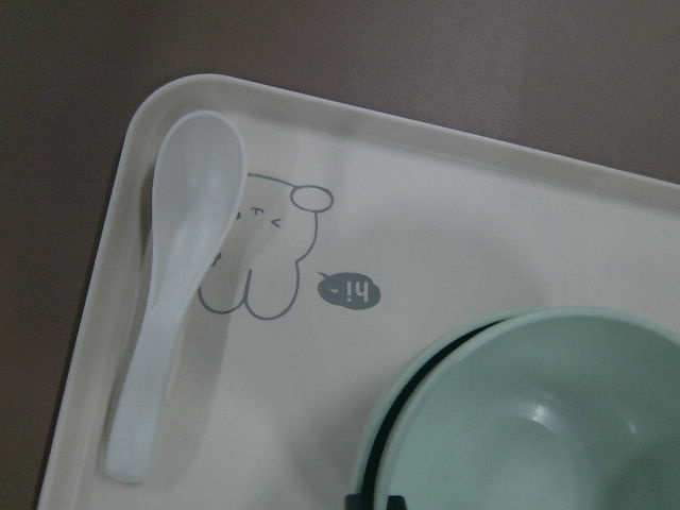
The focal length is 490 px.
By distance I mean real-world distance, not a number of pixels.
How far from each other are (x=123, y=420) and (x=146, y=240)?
0.237 feet

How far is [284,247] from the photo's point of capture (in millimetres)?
218

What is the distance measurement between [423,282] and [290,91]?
0.342 feet

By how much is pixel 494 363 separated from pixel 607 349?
1.67 inches

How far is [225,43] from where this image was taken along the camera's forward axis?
225mm

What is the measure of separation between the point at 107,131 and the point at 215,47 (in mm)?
61

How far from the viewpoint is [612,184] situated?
0.247m

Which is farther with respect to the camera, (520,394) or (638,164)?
(638,164)

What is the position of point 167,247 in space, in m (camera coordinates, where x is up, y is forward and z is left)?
(0.004, 0.197, 0.069)

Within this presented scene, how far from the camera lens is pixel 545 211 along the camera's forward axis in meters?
0.243

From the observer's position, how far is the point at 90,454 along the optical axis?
0.194 m

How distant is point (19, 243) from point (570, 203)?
249mm

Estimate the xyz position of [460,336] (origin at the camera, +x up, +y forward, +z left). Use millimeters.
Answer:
(-34, 217, -53)

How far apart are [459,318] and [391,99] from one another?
0.108 m

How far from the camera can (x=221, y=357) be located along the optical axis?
0.208 m

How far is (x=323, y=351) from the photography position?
0.216 metres

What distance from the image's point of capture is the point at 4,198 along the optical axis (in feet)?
0.658

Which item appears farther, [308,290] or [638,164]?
[638,164]

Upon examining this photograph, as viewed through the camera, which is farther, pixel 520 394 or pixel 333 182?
pixel 333 182

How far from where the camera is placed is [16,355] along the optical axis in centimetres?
19.5

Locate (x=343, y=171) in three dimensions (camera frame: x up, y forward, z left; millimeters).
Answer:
(40, 227, -1)
